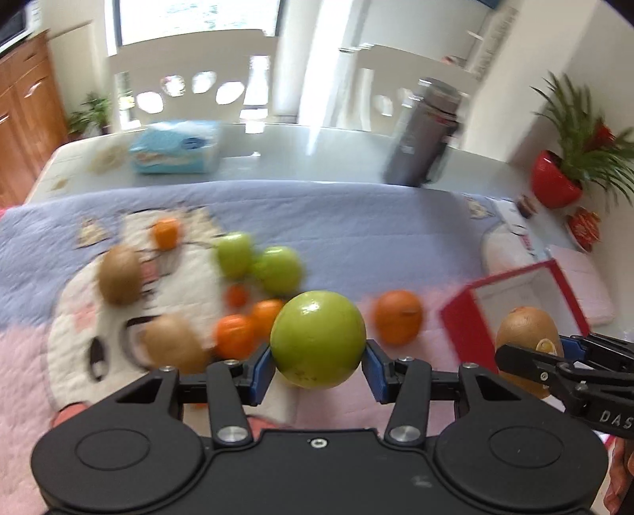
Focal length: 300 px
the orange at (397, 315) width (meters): 0.050
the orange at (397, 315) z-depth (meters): 0.273
